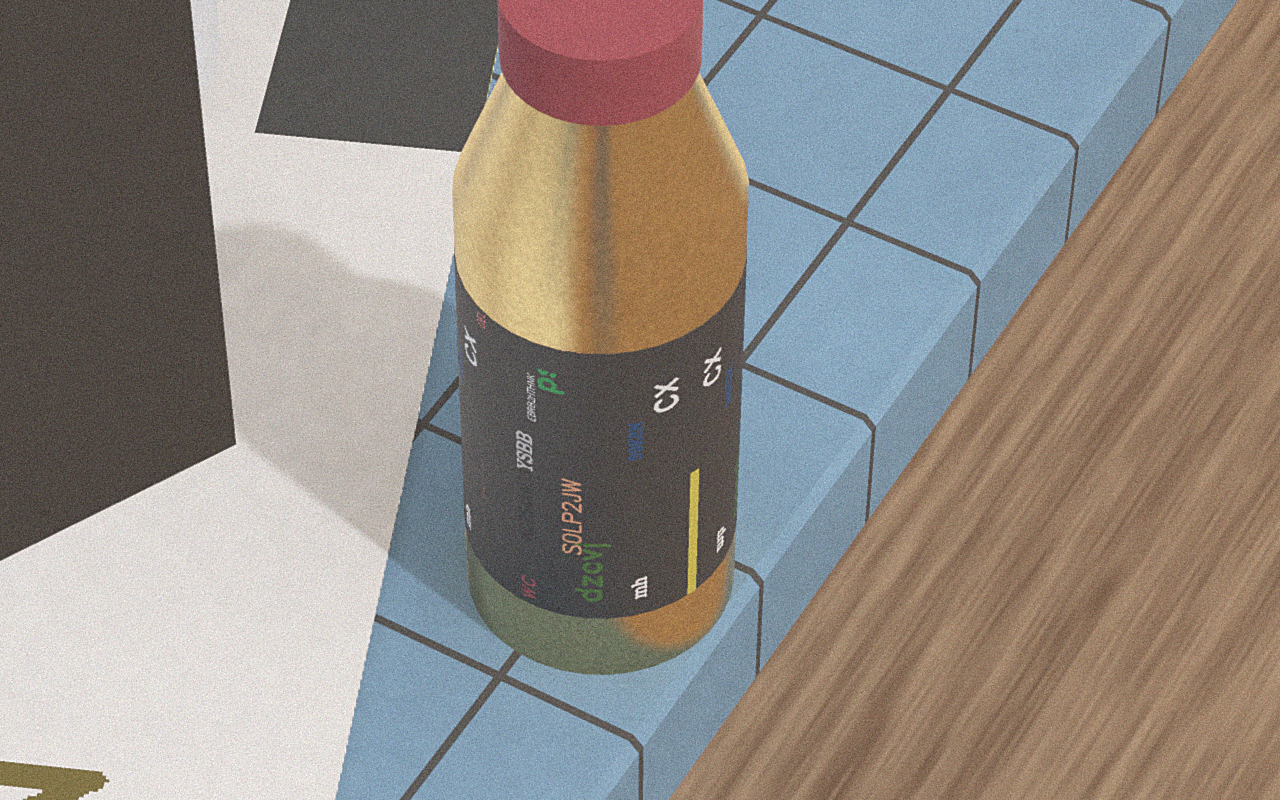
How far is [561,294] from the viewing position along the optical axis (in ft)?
1.964

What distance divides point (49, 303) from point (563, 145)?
11.4 centimetres

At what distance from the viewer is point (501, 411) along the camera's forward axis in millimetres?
626

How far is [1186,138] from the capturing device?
1.816 meters

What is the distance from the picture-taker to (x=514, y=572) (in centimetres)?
65.3

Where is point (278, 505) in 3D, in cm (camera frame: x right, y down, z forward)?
(-6.2, 1.8, 68.9)

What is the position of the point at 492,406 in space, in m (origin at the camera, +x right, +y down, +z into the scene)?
(-0.023, 0.001, 0.627)

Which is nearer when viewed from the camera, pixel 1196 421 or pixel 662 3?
pixel 662 3

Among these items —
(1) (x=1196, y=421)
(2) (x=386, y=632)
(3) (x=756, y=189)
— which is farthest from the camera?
(1) (x=1196, y=421)

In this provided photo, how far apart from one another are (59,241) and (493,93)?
125mm

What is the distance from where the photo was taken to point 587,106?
0.579 m

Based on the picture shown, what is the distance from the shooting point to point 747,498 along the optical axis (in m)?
0.692

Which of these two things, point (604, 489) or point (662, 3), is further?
point (604, 489)

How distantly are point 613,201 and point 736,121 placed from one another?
16.7cm

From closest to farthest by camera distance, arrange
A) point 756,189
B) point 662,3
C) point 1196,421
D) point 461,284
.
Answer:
point 662,3
point 461,284
point 756,189
point 1196,421

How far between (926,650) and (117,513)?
0.957 meters

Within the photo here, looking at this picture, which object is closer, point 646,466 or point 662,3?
point 662,3

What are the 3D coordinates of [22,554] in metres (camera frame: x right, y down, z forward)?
(-0.105, 0.026, 0.681)

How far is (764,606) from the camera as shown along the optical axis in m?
0.688

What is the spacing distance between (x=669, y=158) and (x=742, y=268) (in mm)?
33

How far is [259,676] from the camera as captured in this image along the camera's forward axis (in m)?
0.664

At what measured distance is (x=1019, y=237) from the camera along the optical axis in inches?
29.17
